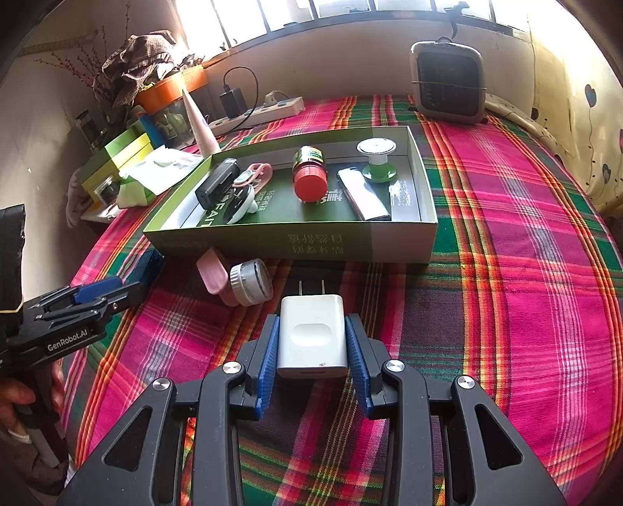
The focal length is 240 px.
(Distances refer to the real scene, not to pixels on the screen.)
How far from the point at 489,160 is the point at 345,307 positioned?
239mm

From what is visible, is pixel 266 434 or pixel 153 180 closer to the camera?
pixel 266 434

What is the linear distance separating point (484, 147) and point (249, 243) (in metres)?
0.300

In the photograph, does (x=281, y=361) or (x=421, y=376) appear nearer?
(x=421, y=376)

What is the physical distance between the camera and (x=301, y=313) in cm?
11.4

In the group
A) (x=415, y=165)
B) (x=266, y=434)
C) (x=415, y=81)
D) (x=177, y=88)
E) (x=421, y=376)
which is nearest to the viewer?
(x=421, y=376)

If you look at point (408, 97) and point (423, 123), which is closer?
point (423, 123)

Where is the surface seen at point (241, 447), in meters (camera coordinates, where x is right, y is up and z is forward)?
(-0.036, -0.098, 0.094)

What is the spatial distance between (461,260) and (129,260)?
0.338m

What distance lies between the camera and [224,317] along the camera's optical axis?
0.151 metres

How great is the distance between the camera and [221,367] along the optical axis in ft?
0.253

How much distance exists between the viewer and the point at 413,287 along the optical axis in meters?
0.133

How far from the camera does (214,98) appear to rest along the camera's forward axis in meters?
0.589

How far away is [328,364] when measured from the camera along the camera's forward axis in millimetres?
97

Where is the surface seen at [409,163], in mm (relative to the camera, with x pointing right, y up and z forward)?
(99, 97, 210)

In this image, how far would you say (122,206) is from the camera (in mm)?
322

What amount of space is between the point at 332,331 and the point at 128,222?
0.386 meters

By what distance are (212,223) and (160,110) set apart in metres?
0.586

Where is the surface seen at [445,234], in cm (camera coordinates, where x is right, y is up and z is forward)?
(9.6, 1.9, 15.0)

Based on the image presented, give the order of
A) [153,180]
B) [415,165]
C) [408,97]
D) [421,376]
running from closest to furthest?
[421,376], [415,165], [153,180], [408,97]

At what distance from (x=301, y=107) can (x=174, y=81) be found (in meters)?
0.381

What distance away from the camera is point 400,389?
6.6 cm

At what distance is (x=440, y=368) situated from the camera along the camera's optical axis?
0.099 meters
